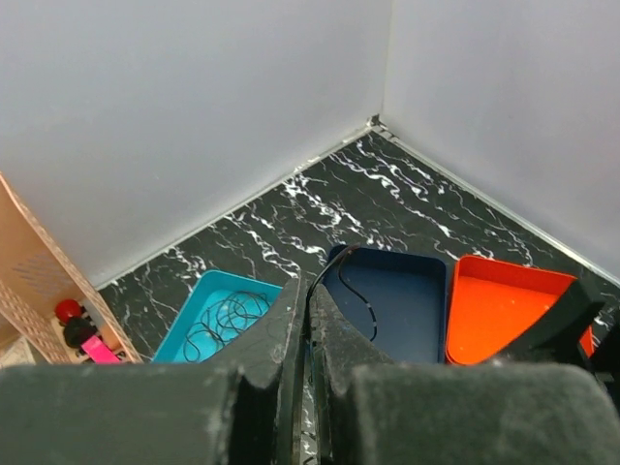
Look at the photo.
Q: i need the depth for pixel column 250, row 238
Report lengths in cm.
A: 76.4 cm.
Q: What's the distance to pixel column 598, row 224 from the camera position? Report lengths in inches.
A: 26.8 in.
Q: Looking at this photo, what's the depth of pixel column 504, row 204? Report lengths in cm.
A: 79.7 cm.
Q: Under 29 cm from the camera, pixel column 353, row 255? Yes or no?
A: No.
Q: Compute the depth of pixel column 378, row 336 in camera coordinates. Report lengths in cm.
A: 62.4 cm.
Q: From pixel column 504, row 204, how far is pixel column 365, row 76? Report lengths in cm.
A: 38.2 cm.
